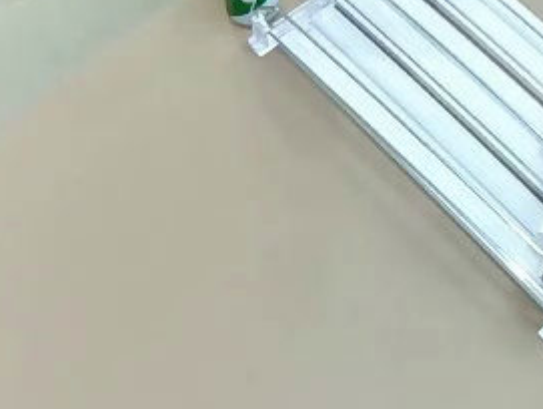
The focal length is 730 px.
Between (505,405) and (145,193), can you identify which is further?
(145,193)

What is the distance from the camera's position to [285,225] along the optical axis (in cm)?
59.6

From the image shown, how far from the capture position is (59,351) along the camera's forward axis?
0.562 meters

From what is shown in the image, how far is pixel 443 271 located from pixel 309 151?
0.153 meters

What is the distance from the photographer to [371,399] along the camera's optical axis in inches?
21.18

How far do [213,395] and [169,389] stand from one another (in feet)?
0.115

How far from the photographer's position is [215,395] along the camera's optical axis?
1.787 feet

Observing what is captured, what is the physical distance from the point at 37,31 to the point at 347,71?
4.498 ft

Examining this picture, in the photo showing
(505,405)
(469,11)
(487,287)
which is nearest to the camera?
(505,405)

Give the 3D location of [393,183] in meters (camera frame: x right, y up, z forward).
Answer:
(0.102, 0.018, 0.605)

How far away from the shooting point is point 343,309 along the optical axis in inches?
22.29

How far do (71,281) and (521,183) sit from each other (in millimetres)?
389

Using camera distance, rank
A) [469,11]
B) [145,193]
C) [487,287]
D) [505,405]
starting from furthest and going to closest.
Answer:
1. [469,11]
2. [145,193]
3. [487,287]
4. [505,405]

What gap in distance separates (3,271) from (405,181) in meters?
0.351

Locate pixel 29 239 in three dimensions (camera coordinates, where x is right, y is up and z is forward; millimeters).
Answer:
(-208, -28, 599)

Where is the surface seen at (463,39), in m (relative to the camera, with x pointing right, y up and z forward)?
(0.178, 0.158, 0.656)

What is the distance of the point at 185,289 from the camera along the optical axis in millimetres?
578

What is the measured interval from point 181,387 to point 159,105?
0.249 m

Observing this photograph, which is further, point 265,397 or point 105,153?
point 105,153

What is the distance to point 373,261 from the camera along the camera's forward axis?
0.581 m

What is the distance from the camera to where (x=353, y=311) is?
0.566m

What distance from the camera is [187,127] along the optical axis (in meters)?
0.633

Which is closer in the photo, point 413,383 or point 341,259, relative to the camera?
point 413,383
